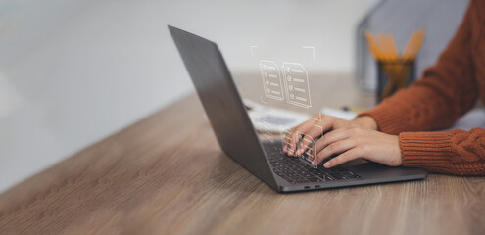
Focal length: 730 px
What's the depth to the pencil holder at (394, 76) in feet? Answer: 5.1ft
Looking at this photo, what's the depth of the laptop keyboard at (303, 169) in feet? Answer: 3.5ft
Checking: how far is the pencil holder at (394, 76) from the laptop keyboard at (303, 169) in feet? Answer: 1.8ft
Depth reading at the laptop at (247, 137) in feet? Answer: 3.3ft
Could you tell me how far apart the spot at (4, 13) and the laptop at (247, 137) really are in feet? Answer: 1.8ft
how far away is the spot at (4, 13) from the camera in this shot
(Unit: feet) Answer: 4.2ft
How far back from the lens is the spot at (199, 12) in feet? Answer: 6.9ft
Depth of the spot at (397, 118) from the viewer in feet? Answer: 4.1ft
